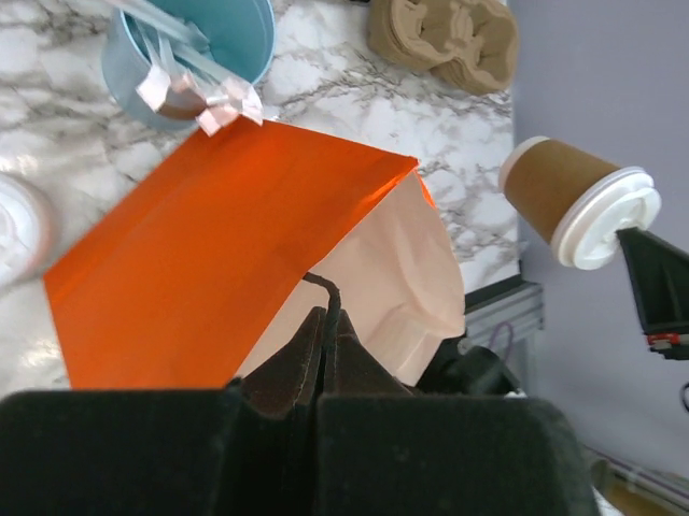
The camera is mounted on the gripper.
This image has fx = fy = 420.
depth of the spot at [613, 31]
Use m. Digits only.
0.58
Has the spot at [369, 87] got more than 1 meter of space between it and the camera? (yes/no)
No.
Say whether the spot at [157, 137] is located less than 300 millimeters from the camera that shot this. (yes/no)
No.
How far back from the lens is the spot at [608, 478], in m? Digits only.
0.69
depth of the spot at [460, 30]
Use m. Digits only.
0.50
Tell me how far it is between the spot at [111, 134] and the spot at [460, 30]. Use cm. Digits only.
40
